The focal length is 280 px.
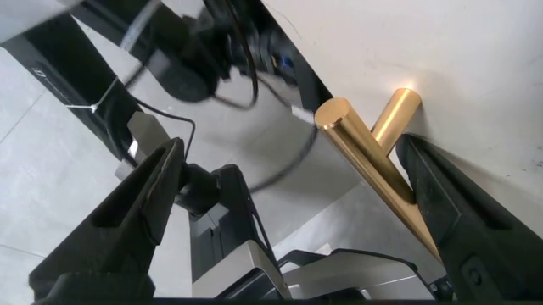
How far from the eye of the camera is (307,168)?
0.857 metres

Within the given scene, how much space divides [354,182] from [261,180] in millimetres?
311

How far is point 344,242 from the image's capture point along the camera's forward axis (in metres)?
0.877

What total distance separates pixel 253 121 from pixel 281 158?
0.493 ft

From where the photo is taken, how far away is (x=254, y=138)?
778 millimetres

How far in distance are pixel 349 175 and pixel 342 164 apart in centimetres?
5.5

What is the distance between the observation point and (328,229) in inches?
36.83

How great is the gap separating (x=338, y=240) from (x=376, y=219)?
0.140m

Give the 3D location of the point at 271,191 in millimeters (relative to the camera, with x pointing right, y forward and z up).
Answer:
(1, 901, -125)

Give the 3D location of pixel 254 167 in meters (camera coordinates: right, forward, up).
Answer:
(-0.048, 0.831, -0.044)

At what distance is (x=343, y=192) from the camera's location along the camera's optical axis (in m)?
0.947

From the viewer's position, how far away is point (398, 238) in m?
0.759

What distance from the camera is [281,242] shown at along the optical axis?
1.075 m

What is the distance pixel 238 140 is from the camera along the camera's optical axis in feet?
2.537
